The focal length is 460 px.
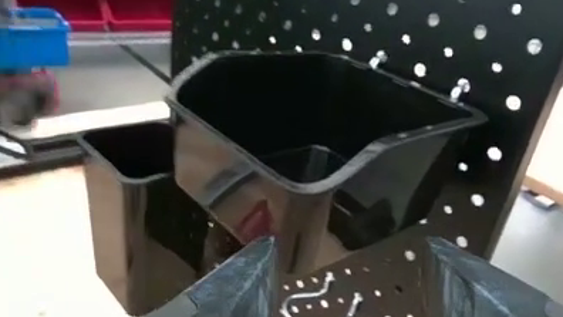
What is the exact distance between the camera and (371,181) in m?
0.157

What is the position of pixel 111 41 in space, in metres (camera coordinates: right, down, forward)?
(-1.251, -0.862, 3.510)

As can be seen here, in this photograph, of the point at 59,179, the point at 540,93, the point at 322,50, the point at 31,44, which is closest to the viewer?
the point at 540,93

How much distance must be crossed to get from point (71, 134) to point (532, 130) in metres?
0.696

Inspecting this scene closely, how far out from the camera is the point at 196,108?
0.204m

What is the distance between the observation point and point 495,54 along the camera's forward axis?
201mm

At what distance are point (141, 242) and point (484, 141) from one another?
0.795 feet

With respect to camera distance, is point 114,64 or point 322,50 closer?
point 322,50

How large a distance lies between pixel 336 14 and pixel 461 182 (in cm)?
11.9

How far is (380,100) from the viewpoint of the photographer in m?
0.234

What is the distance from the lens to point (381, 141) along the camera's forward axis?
15.4cm

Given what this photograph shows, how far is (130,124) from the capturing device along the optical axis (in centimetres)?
38.7

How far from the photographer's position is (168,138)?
0.412m

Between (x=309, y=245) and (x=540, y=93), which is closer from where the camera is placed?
(x=309, y=245)

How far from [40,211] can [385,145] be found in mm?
548

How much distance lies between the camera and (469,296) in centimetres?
7.7

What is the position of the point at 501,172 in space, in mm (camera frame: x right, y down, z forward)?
(103, 7, 209)

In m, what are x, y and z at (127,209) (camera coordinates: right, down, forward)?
(-0.105, 0.035, 0.321)

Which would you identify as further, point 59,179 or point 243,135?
point 59,179

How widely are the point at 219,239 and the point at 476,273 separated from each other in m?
0.306

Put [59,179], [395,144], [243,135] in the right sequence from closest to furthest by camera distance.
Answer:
[395,144], [243,135], [59,179]

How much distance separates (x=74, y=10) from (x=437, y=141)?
3667 millimetres

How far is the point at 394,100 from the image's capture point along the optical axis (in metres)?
0.227
